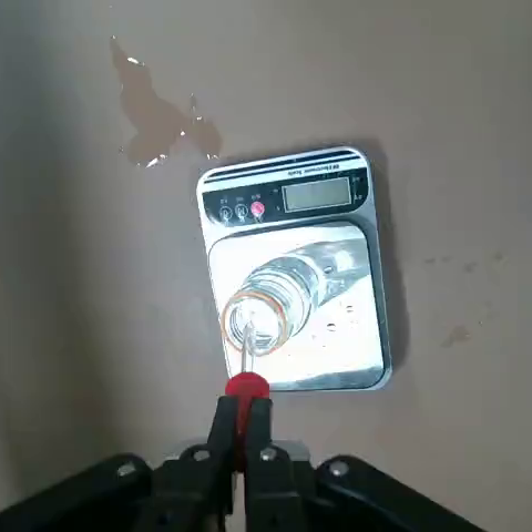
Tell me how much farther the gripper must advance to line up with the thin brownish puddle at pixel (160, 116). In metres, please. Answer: 0.254 metres
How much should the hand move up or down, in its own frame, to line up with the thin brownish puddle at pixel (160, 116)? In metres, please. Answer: Up: 0.164 metres
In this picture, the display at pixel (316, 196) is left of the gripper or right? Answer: Right
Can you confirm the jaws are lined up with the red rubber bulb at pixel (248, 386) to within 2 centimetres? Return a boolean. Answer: True
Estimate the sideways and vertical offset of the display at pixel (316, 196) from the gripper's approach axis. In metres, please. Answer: Right: 0.044 metres and up: 0.089 metres
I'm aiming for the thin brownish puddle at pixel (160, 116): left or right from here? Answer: Left
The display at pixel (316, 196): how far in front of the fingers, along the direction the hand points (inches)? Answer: 8.0 inches
